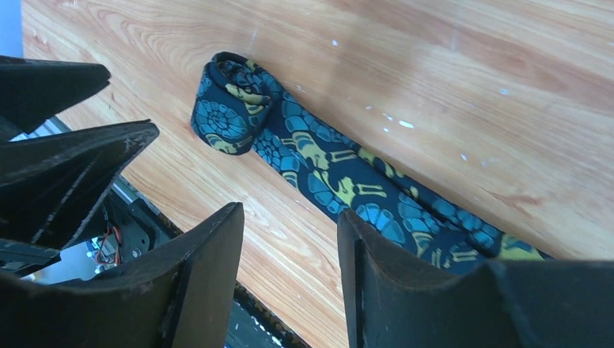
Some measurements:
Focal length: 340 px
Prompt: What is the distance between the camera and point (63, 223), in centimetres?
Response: roughly 17.1 centimeters

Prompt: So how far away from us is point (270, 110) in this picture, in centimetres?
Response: roughly 24.3 centimeters

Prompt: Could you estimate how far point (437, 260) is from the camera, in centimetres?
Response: roughly 19.9 centimeters

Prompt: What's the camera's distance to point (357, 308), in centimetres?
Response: roughly 9.4 centimeters

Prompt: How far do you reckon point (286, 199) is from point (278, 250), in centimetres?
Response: roughly 4.9 centimeters

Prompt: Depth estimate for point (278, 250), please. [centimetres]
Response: roughly 29.2 centimeters

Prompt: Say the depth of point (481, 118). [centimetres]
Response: roughly 18.6 centimeters

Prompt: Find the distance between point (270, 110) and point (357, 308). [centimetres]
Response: roughly 17.5 centimeters

